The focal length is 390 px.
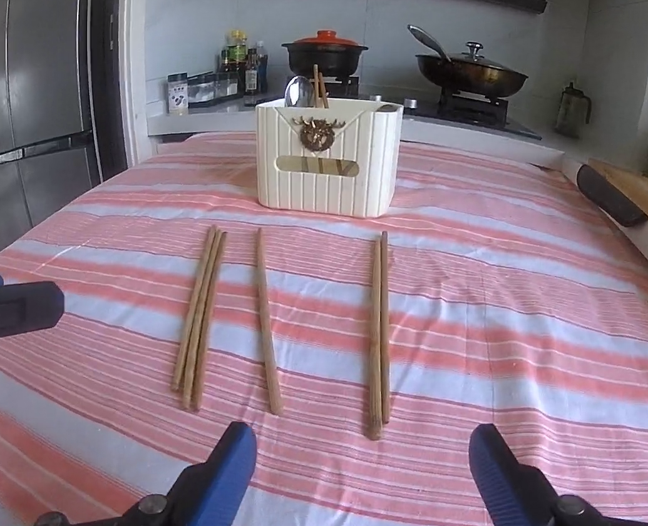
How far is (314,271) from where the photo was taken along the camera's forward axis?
336 mm

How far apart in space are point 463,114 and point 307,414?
977 mm

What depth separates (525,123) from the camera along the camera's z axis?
45.42 inches

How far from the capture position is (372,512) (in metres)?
0.148

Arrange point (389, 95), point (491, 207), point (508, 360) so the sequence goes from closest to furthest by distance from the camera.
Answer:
point (508, 360)
point (491, 207)
point (389, 95)

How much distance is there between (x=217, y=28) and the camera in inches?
44.30

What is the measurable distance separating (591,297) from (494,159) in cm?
50.7

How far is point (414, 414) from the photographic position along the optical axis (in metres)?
0.202

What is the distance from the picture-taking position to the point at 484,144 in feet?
2.497

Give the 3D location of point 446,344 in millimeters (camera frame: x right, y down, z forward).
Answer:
(86, 56, 255)

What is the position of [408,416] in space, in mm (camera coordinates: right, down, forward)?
(47, 86, 200)

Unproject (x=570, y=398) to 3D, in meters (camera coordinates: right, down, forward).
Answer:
(0.162, 0.085, 0.205)

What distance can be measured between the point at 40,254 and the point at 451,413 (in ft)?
1.536

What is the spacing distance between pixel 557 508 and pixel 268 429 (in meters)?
0.161

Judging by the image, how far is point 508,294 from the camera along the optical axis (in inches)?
12.18

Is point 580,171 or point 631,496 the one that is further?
point 580,171

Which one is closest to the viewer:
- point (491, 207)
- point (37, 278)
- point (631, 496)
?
point (631, 496)

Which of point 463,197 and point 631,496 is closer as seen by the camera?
point 631,496

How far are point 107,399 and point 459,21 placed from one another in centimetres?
141.2

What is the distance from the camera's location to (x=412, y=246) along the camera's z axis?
378 mm

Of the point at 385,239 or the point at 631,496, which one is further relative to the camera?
the point at 385,239

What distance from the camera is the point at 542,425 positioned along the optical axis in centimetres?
18.5

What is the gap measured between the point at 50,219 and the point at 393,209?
0.497 metres
